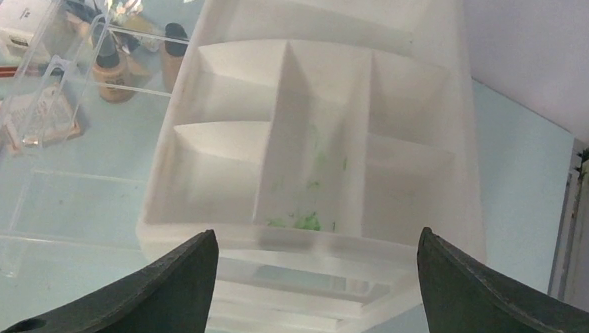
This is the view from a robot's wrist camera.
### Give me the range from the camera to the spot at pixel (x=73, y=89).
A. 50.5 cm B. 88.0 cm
A

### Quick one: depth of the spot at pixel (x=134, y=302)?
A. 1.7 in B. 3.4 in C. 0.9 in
B

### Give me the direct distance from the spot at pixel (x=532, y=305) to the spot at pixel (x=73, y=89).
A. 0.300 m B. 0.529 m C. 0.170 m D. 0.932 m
B

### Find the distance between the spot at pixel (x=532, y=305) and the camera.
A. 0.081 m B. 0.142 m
A

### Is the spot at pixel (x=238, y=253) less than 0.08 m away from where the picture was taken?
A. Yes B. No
B

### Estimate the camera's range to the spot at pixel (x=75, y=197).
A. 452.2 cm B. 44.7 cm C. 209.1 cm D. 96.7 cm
B

